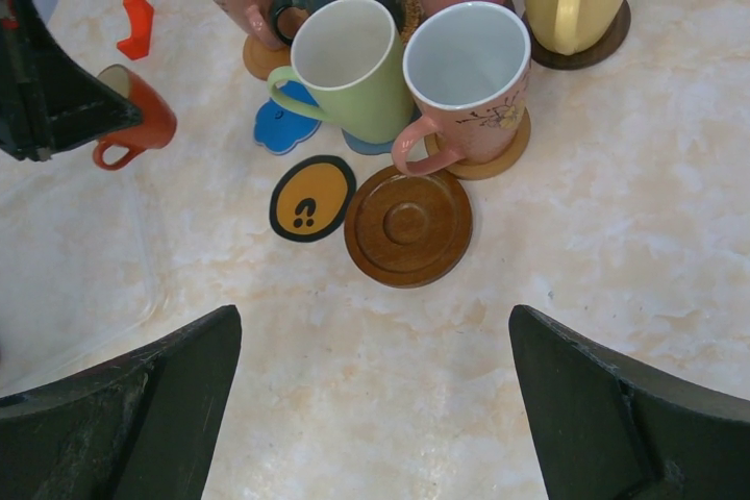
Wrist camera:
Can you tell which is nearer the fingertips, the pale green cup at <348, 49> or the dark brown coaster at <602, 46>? Looks like the pale green cup.
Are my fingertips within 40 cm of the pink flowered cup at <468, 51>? Yep.
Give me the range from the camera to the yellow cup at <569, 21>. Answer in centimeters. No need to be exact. Somewhere near 29 cm.
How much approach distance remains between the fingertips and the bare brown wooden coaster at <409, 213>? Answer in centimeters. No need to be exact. 19 cm forward.
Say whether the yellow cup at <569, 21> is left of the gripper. Nope.
